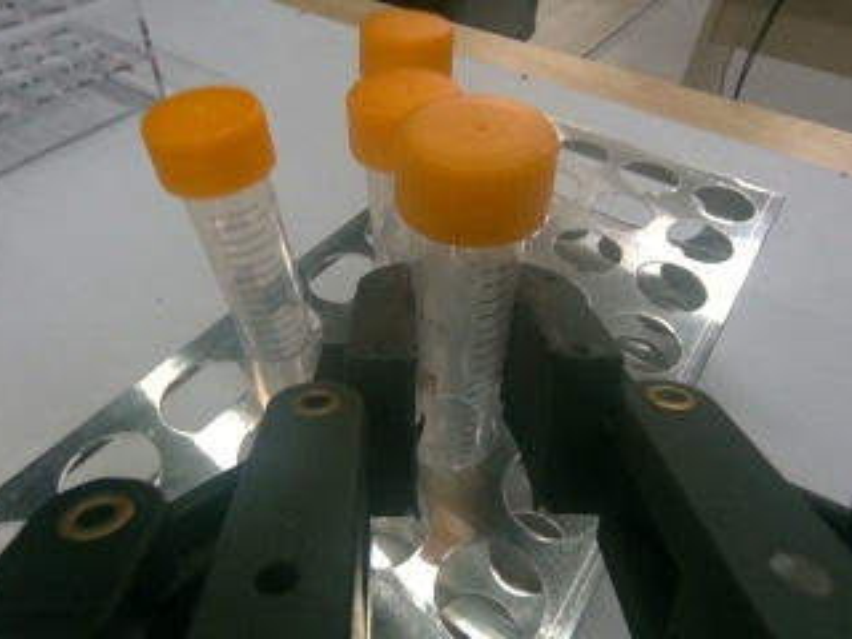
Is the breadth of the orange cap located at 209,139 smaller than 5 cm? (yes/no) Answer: yes
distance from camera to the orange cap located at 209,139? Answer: approx. 9.2 cm
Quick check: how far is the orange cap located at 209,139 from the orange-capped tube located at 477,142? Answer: approx. 5.0 cm
